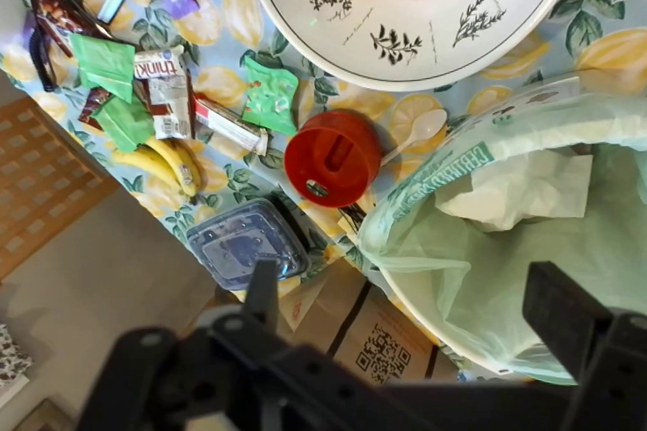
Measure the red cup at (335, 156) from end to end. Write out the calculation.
Real span ≈ 14.1 cm
Edge pixels: (300, 194), (370, 121)
Span in the image = √((370 - 300)² + (194 - 121)²) = 101 px
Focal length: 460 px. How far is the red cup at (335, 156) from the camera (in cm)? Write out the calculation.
Distance from the camera = focal length · real span / span in the image = 460 · 14.1 / 101 = 64.2 cm
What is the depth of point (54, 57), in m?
0.797
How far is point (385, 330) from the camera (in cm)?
74.2
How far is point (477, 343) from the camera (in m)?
0.451
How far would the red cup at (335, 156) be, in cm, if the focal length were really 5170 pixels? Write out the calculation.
Distance from the camera = focal length · real span / span in the image = 5170 · 14.1 / 101 = 721.8 cm
